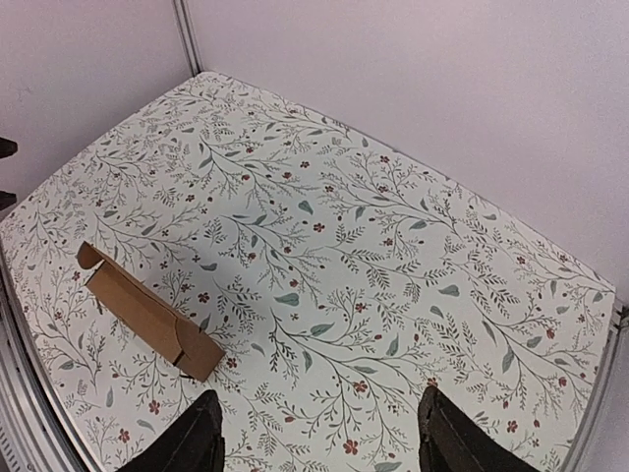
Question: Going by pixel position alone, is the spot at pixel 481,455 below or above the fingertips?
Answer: In the photo, the spot at pixel 481,455 is below the fingertips.

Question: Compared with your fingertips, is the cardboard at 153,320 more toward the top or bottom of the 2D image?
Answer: The cardboard at 153,320 is nearer the top of the 2D image than the fingertips.

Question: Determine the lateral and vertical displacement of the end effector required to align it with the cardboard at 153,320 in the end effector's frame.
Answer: It's 18.1 cm left and 14.0 cm down.

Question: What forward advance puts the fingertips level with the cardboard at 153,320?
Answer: 20.3 cm more.

